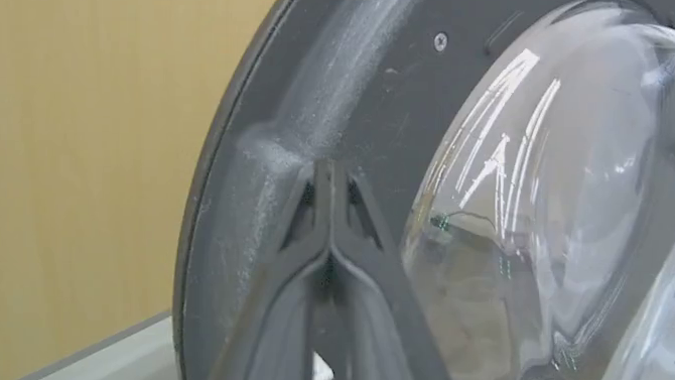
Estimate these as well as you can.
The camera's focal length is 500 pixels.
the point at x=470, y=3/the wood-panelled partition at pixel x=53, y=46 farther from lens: The wood-panelled partition at pixel x=53, y=46
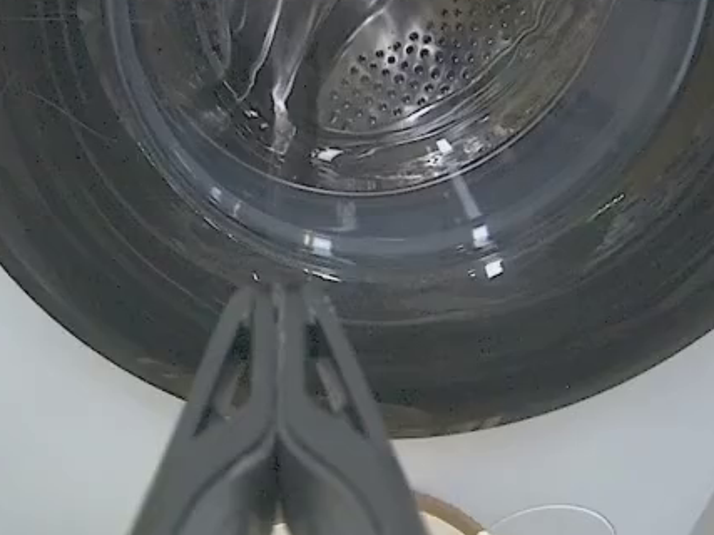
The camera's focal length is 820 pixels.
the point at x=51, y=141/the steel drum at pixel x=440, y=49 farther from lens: The steel drum at pixel x=440, y=49
